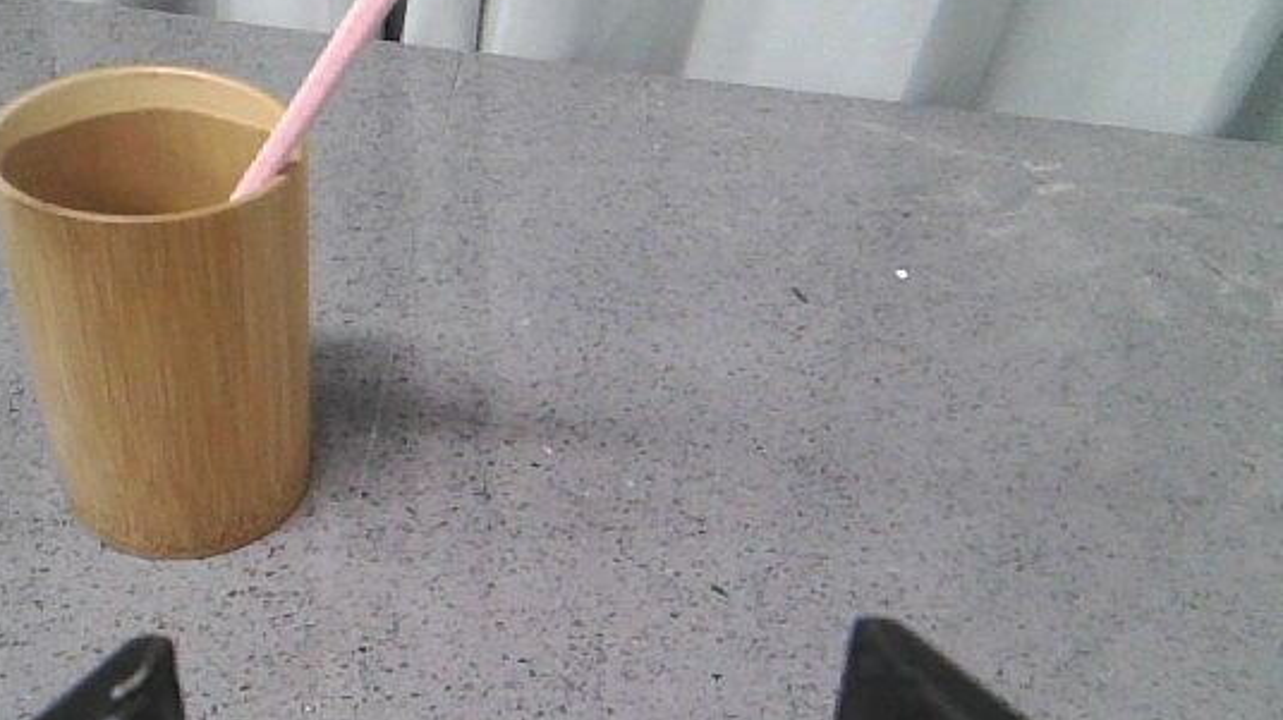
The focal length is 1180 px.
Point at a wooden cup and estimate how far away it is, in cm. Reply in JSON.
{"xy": [159, 288], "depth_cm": 29.6}
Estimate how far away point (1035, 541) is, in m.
0.41
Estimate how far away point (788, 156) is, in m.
0.60
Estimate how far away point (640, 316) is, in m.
0.49
